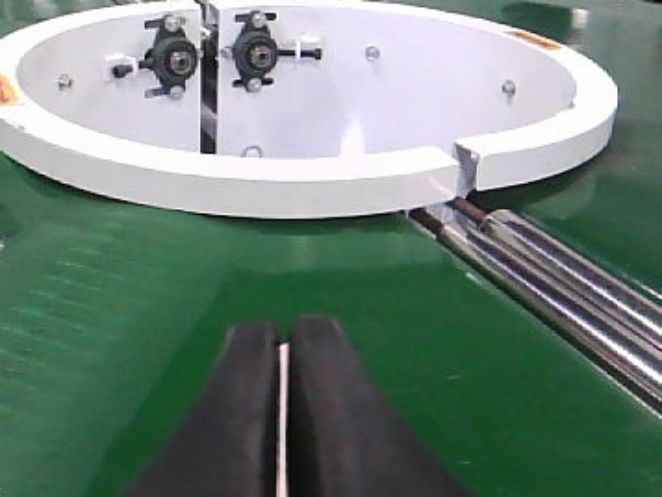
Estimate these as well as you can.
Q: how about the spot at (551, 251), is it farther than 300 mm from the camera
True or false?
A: true
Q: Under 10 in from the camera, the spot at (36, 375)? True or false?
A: false
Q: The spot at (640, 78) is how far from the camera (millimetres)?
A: roughly 1089 mm
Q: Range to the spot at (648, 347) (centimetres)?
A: roughly 57.2 cm
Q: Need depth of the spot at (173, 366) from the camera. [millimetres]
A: roughly 517 mm
